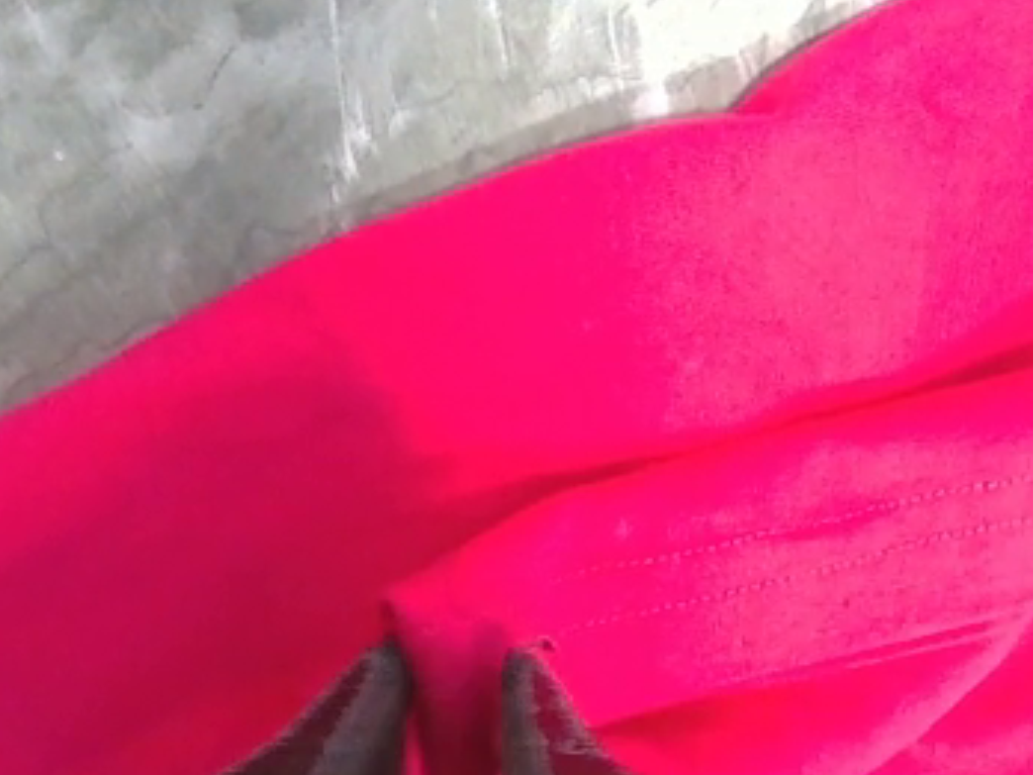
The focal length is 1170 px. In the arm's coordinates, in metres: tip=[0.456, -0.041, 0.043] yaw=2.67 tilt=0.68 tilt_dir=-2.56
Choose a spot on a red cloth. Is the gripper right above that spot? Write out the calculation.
Red cloth: pixel (802, 411)
Going straight down, the gripper lands at: (451, 674)
Gap right in the picture ≈ 0.065 m
Gap up in the picture ≈ 0.027 m
Picture right, in the arm's axes = (cos(yaw), sin(yaw)) = (cos(2.67), sin(2.67)) = (-0.891, 0.454)
Picture up, in the arm's axes = (-sin(yaw), cos(yaw)) = (-0.454, -0.891)
Move = gap right × picture right + gap up × picture up = 0.065 × (-0.891, 0.454) + 0.027 × (-0.454, -0.891) = (-0.070, 0.005) m
Target = tip + move = (0.456, -0.041) + (-0.070, 0.005) = (0.386, -0.036) m
Length of the move = √((-0.070)² + 0.005²) = 0.070 m
Lined up (within 0.02 m)? 0.070 ≥ 0.02, so no
